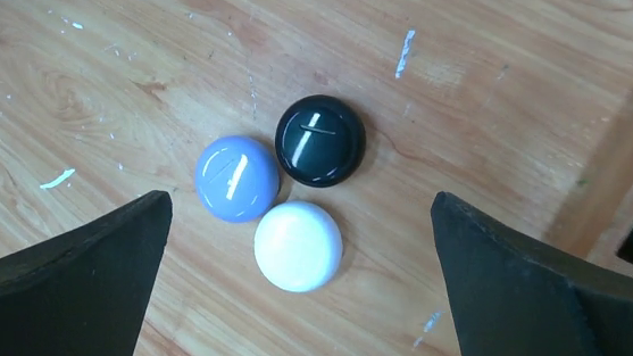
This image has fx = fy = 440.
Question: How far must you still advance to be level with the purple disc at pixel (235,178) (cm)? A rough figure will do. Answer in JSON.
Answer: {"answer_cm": 6}

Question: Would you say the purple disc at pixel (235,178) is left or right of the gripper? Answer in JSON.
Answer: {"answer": "left"}

